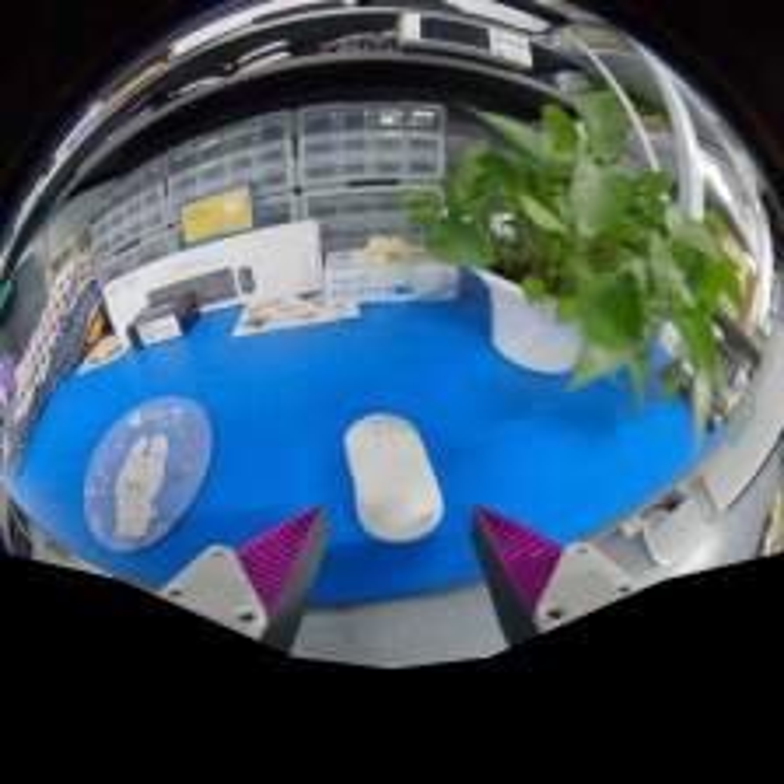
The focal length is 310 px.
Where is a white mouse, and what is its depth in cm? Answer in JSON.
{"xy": [397, 495], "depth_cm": 19.7}
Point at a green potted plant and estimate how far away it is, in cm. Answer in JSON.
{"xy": [582, 264], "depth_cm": 15.9}
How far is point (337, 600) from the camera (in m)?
0.165
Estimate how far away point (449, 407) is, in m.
0.305
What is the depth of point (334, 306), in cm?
48.4
